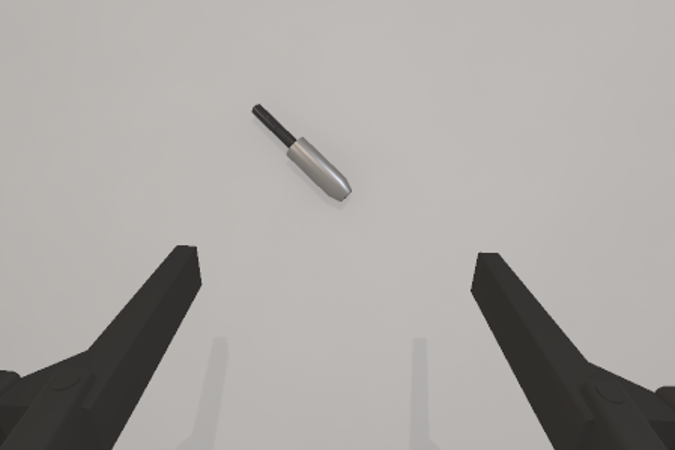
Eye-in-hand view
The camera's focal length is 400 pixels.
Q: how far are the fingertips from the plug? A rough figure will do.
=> 92 mm
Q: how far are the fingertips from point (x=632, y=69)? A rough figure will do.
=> 197 mm
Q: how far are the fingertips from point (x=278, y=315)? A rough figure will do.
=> 101 mm
